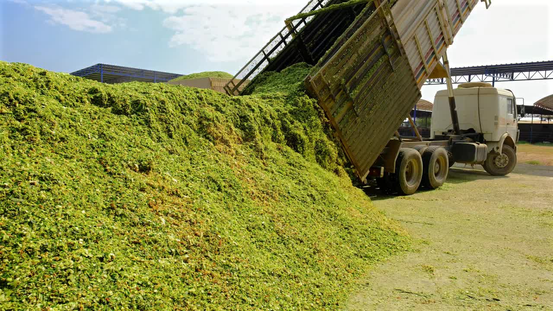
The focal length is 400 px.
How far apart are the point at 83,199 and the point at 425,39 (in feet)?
27.8

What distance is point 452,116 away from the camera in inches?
500

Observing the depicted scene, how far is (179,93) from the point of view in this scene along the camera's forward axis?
233 inches

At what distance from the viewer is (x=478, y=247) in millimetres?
5586

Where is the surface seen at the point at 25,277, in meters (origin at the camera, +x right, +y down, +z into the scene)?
(-1.64, 0.80, 2.60)

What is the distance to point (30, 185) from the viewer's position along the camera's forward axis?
319 centimetres

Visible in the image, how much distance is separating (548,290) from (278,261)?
114 inches

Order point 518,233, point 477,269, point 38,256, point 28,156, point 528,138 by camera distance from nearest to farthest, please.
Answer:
1. point 38,256
2. point 28,156
3. point 477,269
4. point 518,233
5. point 528,138

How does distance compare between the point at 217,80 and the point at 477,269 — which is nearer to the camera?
the point at 477,269

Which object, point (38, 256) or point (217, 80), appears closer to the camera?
point (38, 256)

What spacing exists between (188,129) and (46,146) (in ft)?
6.39

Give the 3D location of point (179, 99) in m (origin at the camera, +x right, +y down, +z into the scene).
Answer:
(-1.41, -0.82, 5.79)

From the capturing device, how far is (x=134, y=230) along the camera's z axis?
3389mm

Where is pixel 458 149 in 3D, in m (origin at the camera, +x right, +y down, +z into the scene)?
(5.60, -0.19, 12.22)

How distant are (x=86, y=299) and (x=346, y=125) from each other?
597 centimetres

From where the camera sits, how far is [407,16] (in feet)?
28.5

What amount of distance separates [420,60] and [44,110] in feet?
26.3

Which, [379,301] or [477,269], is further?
[477,269]

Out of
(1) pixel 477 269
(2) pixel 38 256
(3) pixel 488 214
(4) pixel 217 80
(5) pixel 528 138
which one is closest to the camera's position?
(2) pixel 38 256

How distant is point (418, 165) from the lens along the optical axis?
981 centimetres

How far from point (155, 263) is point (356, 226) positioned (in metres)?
3.15

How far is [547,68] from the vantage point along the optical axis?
31.7 metres

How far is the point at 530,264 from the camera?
502 centimetres
